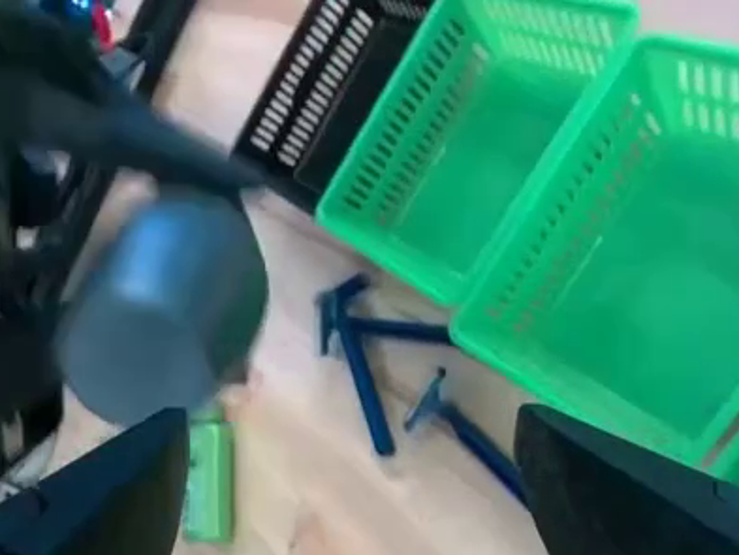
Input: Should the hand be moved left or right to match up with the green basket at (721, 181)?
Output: right
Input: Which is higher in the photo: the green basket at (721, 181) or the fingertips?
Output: the green basket at (721, 181)
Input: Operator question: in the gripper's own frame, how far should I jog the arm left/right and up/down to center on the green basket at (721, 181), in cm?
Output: 17.1 to the right, then 2.6 up
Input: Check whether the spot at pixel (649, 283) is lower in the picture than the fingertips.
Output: no
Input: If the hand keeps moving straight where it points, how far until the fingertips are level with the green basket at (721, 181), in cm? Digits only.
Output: 18.1
